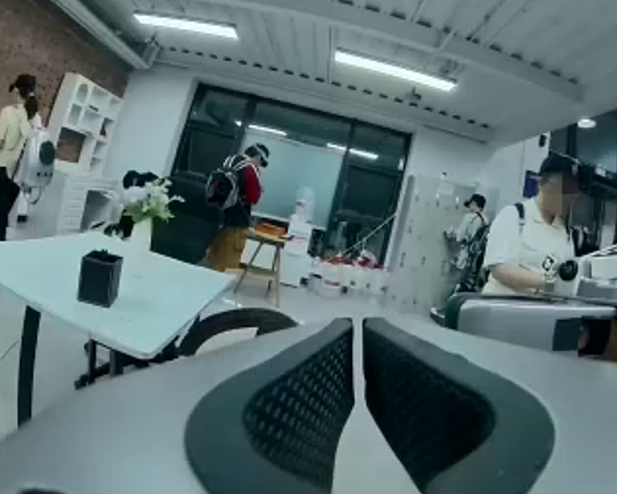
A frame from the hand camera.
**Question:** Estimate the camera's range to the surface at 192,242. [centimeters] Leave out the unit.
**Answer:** 171.1

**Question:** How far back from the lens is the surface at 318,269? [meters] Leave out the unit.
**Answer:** 4.064

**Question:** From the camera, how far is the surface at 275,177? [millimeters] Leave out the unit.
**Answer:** 4404

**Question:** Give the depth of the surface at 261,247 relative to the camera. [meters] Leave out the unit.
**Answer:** 3.552

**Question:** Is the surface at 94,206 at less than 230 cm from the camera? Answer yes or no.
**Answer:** No.

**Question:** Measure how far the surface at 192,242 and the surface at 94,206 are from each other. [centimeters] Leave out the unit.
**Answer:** 309.2

